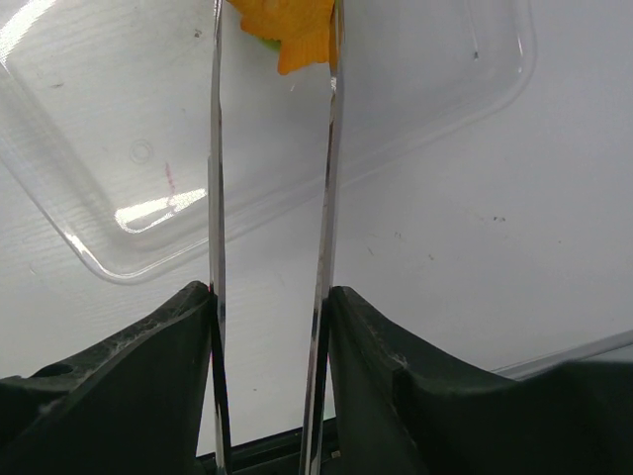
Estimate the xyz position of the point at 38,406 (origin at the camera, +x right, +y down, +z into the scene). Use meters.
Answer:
(-0.029, 0.018, 0.042)

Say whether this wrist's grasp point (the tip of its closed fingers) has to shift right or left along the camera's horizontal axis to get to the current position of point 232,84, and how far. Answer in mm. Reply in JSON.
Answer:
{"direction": "left", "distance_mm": 24}

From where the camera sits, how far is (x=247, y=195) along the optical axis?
0.759ft

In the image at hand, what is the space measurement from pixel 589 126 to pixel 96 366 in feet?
0.932

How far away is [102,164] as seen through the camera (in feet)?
0.681

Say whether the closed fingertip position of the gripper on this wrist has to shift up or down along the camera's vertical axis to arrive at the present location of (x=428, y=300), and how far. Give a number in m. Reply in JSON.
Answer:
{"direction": "down", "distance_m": 0.024}

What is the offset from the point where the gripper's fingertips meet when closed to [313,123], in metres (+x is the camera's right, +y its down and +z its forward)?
(0.014, -0.077, 0.073)

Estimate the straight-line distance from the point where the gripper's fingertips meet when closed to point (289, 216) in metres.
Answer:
0.099

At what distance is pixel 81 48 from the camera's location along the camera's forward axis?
18.3 cm

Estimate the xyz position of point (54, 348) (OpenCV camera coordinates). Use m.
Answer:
(-0.162, 0.069, 0.249)

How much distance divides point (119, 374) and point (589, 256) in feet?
1.060

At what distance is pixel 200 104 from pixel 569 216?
23.7cm

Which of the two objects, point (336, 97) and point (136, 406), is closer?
point (136, 406)

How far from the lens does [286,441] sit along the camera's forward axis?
12.90 inches

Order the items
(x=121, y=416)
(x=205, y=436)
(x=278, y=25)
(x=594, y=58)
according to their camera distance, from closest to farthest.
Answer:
1. (x=121, y=416)
2. (x=278, y=25)
3. (x=594, y=58)
4. (x=205, y=436)

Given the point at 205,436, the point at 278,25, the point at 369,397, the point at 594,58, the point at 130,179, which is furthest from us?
the point at 205,436

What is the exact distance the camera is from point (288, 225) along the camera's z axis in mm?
245

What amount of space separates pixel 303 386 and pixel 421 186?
0.162 m

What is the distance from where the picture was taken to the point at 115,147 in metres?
0.205

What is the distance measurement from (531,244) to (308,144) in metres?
0.166

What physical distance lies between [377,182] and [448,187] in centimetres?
4.4

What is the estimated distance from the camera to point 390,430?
70mm

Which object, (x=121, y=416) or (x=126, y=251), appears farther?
(x=126, y=251)

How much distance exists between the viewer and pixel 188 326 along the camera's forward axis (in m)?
0.102

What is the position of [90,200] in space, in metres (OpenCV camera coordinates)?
(-0.119, -0.020, 0.214)

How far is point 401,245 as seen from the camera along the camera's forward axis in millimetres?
268

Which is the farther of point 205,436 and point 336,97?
point 205,436
